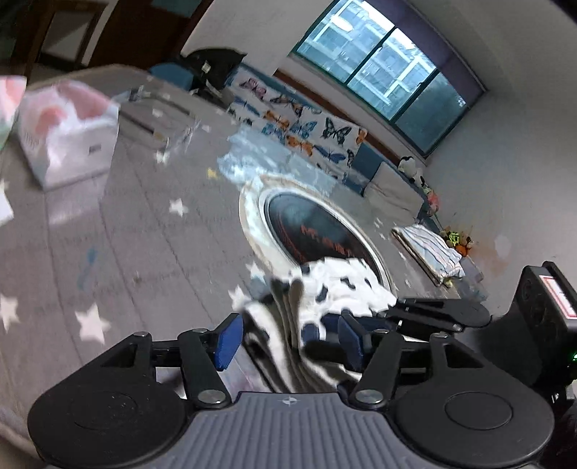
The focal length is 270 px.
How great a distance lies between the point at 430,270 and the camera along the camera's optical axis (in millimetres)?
645

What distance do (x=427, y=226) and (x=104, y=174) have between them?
260.1cm

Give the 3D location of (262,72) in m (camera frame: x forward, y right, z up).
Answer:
(1.786, -0.196, 1.228)

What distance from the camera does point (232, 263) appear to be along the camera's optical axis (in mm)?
266

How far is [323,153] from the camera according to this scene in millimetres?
2022

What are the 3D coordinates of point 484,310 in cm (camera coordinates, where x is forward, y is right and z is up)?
(18.7, 17.3, -6.3)

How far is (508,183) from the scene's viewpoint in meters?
1.84

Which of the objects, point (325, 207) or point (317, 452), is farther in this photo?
point (325, 207)

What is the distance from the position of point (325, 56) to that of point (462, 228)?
7.271 ft

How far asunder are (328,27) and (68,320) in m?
3.10

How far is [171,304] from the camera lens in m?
0.19

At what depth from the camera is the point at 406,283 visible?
515 millimetres

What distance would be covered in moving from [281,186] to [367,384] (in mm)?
438

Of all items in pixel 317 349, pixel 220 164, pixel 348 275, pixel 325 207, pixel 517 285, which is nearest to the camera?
pixel 317 349

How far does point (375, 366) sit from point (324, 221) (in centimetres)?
42.1

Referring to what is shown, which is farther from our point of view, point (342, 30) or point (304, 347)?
point (342, 30)

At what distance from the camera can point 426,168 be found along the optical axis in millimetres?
2979

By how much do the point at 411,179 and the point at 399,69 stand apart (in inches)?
52.76

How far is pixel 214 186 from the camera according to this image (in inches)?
13.71

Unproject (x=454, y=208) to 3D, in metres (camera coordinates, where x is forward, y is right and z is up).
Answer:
(2.363, 1.664, 0.292)

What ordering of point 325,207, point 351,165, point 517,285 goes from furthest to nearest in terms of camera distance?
point 351,165 → point 517,285 → point 325,207

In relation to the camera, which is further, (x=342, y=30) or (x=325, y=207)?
(x=342, y=30)

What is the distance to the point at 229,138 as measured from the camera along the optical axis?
50.6 cm
